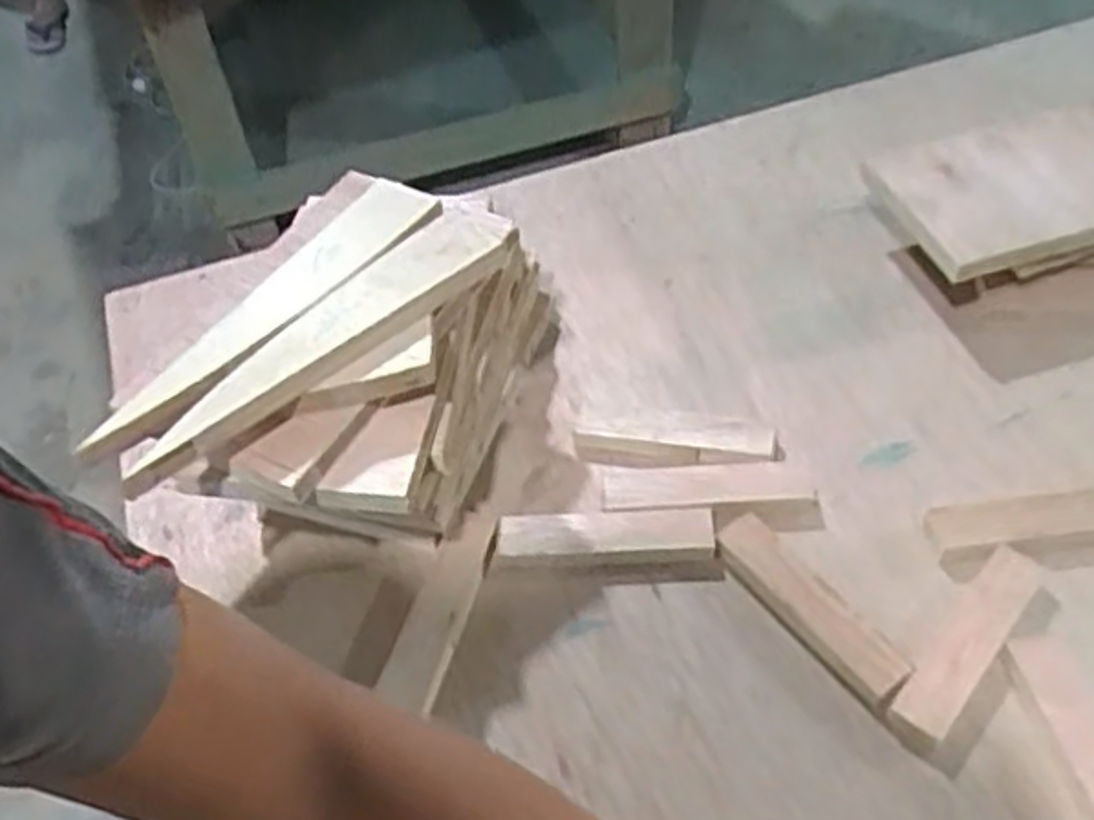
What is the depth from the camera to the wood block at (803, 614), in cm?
62.9
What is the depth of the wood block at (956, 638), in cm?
61.9
